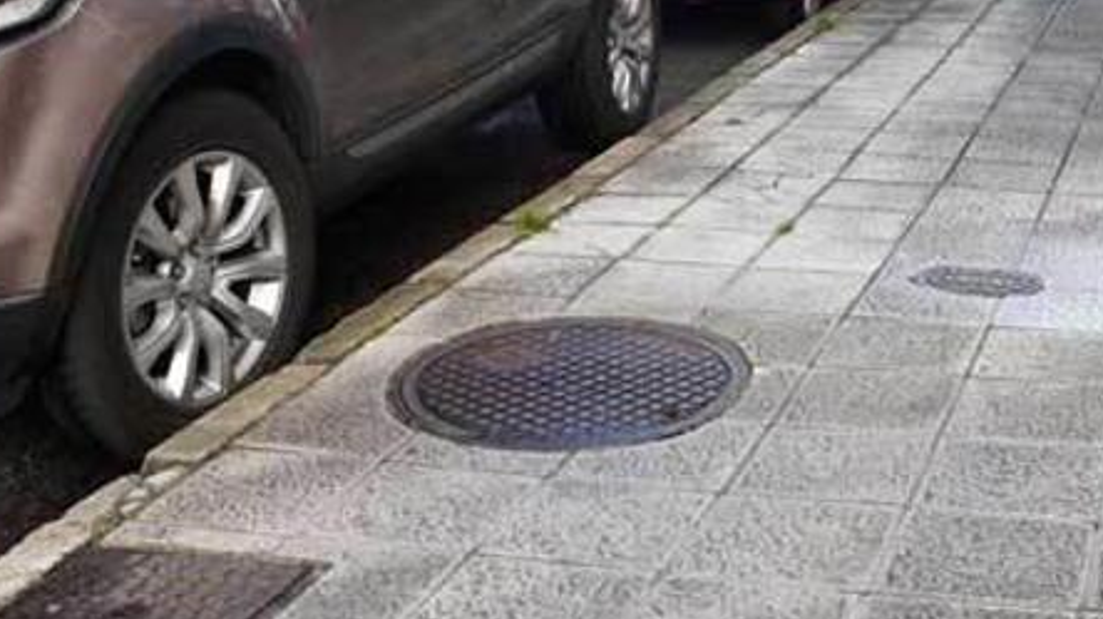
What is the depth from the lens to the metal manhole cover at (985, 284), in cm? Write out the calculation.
Edges: (910, 278), (1044, 286)
Physical size across the view: about 37.2 cm
Size in the image = sqrt((1044 - 910)^2 + (286 - 278)^2) = 134 px
Focal length: about 1940 px
Depth = focal length * physical size / size in the image = 1940 * 37.2 / 134 = 538.6 cm
